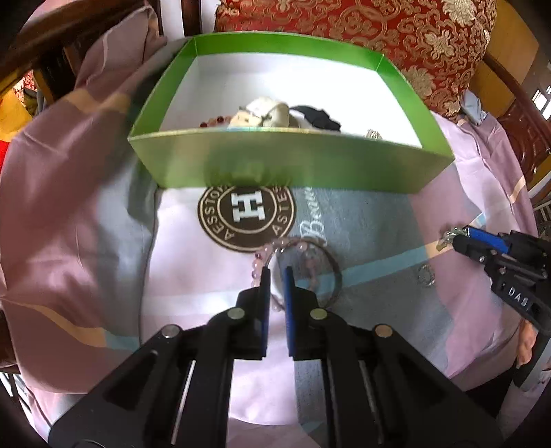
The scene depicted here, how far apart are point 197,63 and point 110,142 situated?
0.185m

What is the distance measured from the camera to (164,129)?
16.8 cm

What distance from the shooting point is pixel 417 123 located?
0.187 metres

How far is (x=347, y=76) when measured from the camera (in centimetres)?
25.7

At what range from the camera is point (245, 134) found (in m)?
0.125

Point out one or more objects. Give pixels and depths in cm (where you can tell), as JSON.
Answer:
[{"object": "thin metal bangle", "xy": [336, 272]}, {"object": "green box", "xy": [289, 169], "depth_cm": 16.4}, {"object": "pink bead bracelet", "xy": [272, 246]}]

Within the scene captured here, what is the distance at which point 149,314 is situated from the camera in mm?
132

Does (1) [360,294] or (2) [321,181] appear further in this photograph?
(2) [321,181]

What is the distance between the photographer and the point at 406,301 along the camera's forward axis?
0.153m

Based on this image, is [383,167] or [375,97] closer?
[383,167]

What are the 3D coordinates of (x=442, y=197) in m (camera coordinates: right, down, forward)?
(0.209, -0.027, 0.203)

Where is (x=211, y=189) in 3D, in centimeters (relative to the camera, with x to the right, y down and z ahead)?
(-5.7, -2.7, 18.2)

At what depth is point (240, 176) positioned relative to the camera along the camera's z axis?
0.172 metres

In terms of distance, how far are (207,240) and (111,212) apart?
0.292ft

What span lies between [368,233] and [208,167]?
0.149 m

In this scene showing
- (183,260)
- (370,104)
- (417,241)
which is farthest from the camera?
(370,104)

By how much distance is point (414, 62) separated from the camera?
19.9 cm

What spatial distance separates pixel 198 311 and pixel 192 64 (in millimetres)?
287
